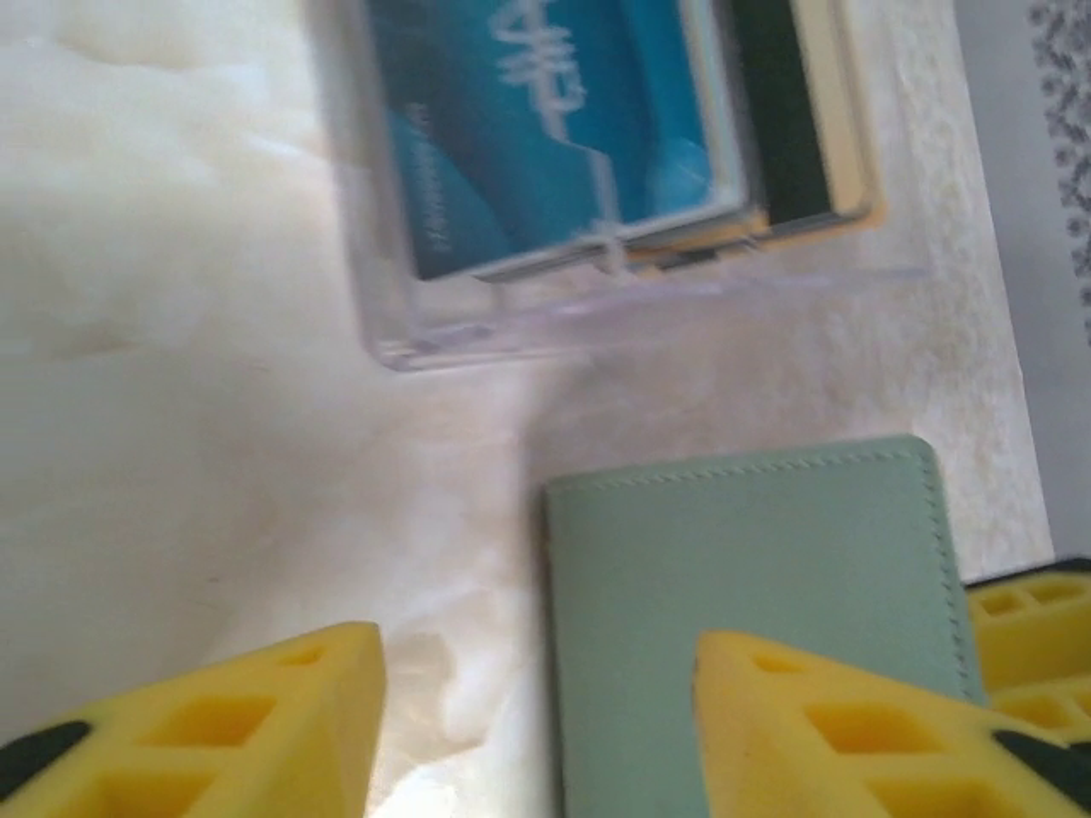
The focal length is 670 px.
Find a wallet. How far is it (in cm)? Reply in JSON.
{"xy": [812, 549], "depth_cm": 12.6}
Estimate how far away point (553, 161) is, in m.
0.110
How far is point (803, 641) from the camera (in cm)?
12.4
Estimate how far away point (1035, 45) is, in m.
0.558
